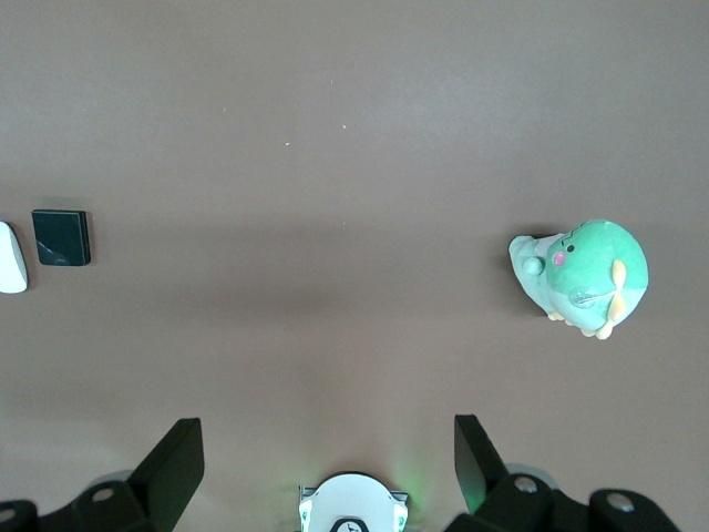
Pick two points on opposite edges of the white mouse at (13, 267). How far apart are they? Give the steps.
Actual span ≈ 9.5 cm
Edges: (13, 233), (13, 293)
Span in pixels = 293 - 233 = 60 px
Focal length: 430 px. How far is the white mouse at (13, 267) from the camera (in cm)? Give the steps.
Distance from the camera = focal length × actual span / span in pixels = 430 × 9.5 / 60 = 68.1 cm
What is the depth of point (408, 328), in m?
0.67
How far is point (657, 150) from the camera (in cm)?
58.3
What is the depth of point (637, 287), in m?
0.45
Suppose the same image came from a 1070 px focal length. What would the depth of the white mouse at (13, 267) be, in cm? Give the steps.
Distance from the camera = focal length × actual span / span in pixels = 1070 × 9.5 / 60 = 169.4 cm
